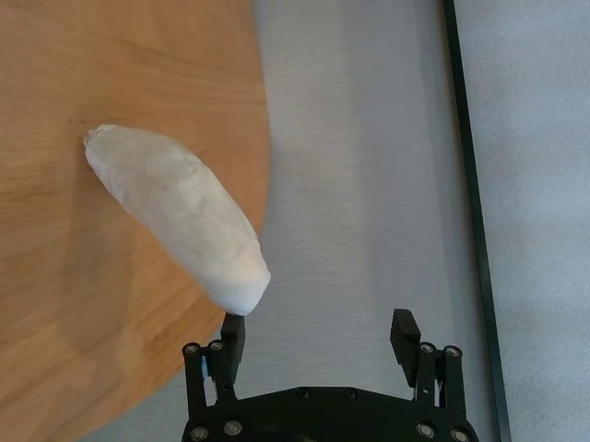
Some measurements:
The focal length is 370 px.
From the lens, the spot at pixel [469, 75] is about 41.7 cm away.
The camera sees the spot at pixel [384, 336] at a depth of 47.0 cm.
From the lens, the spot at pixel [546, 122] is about 39.3 cm away.
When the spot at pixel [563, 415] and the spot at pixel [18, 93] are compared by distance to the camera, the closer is the spot at pixel [18, 93].
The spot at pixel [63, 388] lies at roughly 17.7 cm from the camera.
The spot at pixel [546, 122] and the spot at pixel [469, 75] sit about 9.8 cm from each other.
